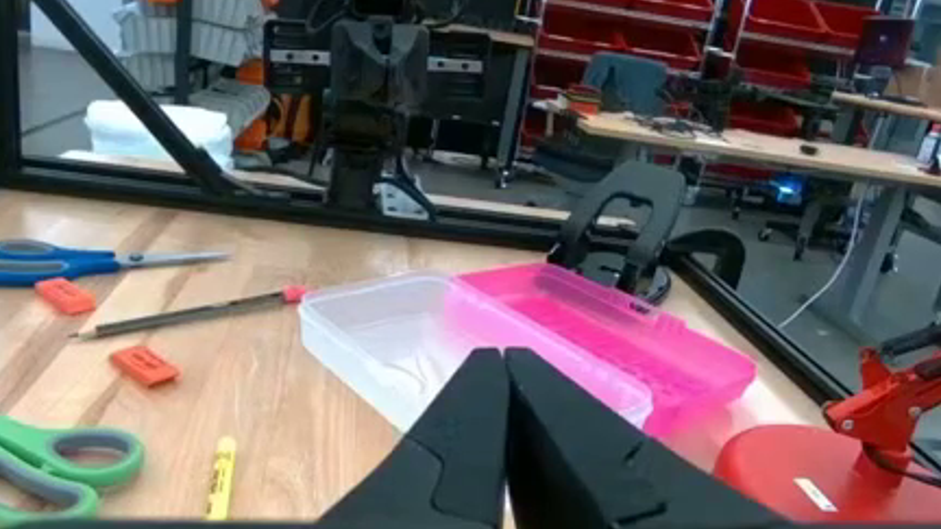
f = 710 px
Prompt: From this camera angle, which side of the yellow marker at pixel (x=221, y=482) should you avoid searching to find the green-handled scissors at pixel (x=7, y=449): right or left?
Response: right

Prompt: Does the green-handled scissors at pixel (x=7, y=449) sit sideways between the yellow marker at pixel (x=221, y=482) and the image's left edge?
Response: yes

